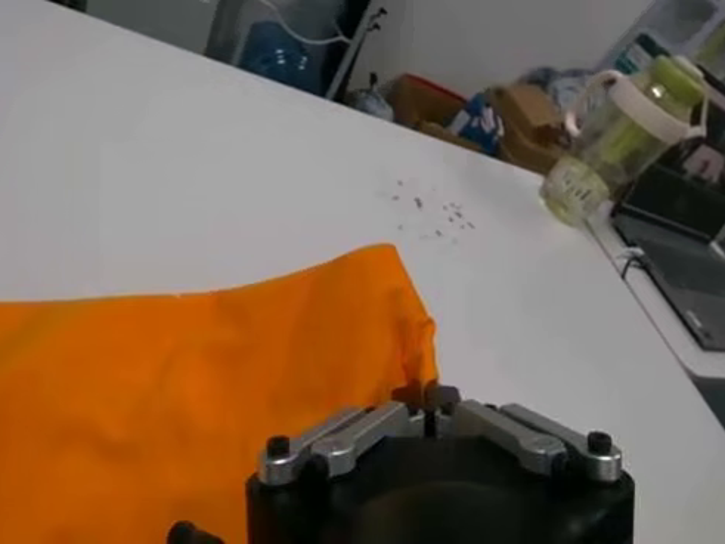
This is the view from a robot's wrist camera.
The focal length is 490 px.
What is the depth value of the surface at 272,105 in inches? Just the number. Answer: 19.8
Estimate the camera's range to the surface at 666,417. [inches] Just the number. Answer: 18.8
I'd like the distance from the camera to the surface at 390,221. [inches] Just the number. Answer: 18.6
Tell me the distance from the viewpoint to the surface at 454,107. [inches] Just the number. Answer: 86.6
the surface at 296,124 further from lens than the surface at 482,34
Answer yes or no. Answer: No
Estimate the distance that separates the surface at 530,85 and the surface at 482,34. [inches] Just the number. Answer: 14.6
